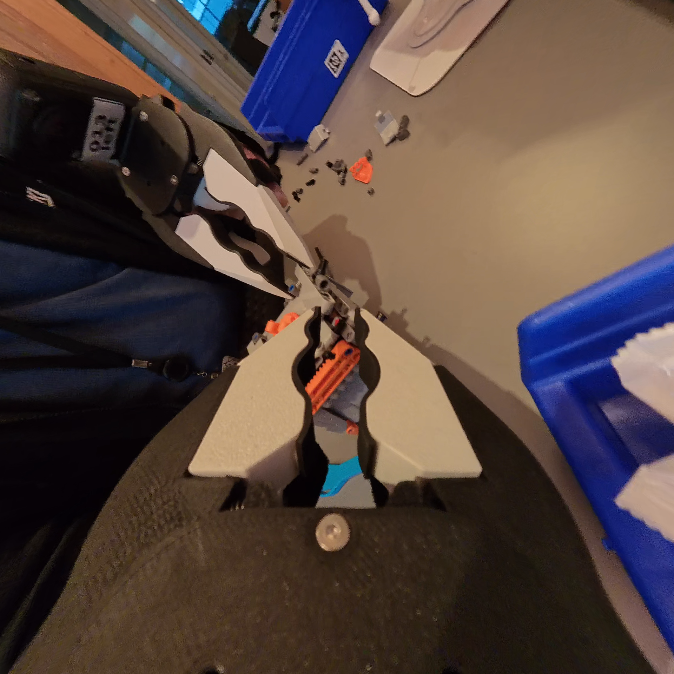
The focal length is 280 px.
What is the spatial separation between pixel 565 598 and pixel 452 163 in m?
0.33

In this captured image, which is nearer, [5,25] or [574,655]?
[574,655]

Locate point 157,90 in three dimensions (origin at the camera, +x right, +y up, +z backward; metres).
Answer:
(-0.491, 0.674, -0.774)

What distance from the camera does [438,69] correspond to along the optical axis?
0.34 meters

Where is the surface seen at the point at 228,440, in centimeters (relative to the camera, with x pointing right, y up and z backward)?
(-2.7, -2.5, -6.9)

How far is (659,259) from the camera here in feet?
0.25

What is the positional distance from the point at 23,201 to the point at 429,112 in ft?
1.47

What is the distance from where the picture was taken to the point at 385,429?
2.85 inches

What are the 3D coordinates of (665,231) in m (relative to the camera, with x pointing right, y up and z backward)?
(0.179, 0.058, -0.154)

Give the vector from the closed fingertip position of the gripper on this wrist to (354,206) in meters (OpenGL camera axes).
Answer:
(0.022, 0.159, -0.225)

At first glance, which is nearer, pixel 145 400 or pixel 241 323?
pixel 145 400

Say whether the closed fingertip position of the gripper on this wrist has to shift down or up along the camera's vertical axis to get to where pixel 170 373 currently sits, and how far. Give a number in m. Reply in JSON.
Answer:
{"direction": "down", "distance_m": 0.059}

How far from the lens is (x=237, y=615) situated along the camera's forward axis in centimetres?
4.0

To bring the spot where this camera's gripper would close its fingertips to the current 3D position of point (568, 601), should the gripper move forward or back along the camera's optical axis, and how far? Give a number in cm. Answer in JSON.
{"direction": "back", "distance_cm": 10.8}

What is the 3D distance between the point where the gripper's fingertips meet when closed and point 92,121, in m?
0.18

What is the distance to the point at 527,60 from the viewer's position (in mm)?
254

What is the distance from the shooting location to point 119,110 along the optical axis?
0.18m

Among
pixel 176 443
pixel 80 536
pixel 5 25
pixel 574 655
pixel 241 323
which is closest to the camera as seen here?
pixel 574 655

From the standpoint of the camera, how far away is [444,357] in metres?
0.22

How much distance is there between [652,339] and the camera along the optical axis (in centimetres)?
8.0

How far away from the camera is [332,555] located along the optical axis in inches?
1.84

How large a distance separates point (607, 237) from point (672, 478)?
0.513ft

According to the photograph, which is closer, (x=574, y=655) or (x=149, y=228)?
(x=574, y=655)

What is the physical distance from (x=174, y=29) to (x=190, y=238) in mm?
5781

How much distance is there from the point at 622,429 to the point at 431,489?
14.4 cm

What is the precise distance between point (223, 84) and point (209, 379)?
218.47 inches

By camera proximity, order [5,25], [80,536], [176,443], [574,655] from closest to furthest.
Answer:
[574,655], [176,443], [80,536], [5,25]
